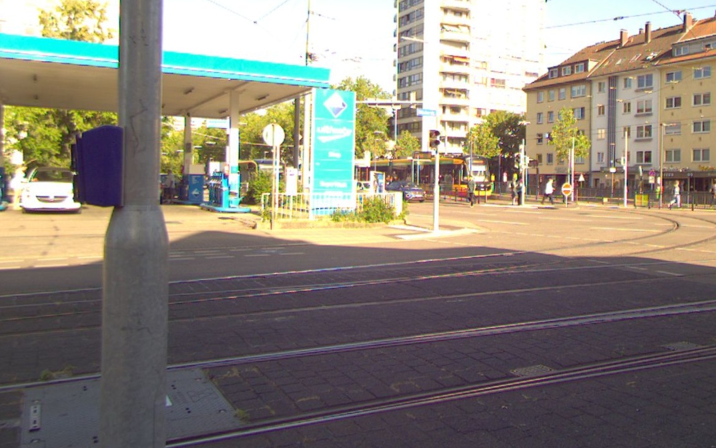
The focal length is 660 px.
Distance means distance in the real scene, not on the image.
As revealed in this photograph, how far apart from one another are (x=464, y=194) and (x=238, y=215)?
25.6 meters

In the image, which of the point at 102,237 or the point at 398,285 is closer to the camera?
the point at 398,285

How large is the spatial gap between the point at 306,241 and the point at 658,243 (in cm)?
790

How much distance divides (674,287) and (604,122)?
2893 inches

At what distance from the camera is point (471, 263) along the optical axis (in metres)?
10.5

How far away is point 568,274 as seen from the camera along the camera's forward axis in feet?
29.8

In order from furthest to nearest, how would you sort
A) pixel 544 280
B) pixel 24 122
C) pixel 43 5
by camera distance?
pixel 43 5 > pixel 24 122 > pixel 544 280

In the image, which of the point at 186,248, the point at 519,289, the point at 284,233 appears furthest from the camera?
the point at 284,233

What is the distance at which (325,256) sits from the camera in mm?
11268

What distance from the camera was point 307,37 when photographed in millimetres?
32344

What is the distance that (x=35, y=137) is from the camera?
5106cm

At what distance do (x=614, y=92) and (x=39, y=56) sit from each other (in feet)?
222

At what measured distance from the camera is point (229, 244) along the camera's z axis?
570 inches

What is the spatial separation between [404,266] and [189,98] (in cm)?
2406

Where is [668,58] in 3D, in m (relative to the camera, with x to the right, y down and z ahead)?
(33.12, -16.85, 66.13)

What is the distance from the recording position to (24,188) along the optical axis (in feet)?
71.5

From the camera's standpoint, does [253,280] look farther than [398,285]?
Yes

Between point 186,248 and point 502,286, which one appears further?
point 186,248

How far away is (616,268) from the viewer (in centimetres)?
970

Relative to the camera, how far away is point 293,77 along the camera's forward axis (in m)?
23.6

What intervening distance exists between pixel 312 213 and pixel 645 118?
62650 mm

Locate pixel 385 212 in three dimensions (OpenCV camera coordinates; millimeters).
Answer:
(876, -350, 20188)

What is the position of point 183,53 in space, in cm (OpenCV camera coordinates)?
(-570, -545, 2205)
